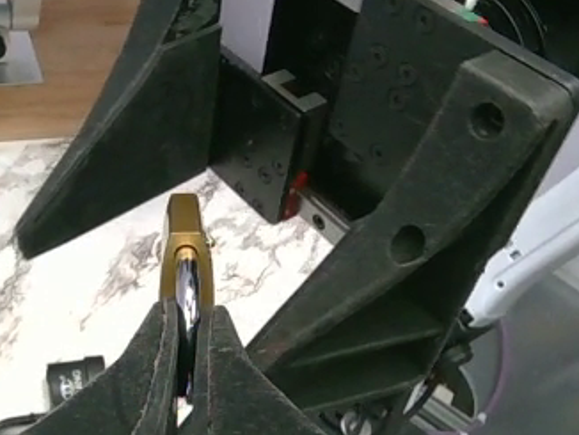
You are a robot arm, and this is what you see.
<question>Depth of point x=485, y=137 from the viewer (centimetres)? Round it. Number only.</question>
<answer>15</answer>
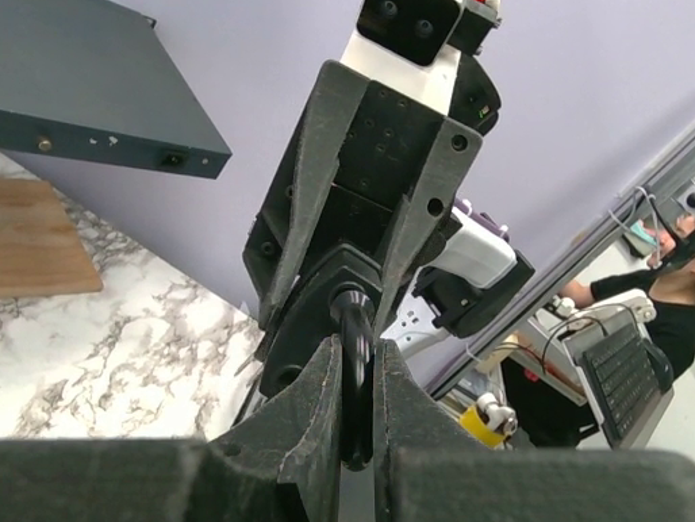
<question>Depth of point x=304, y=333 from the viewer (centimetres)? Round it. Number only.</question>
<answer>18</answer>
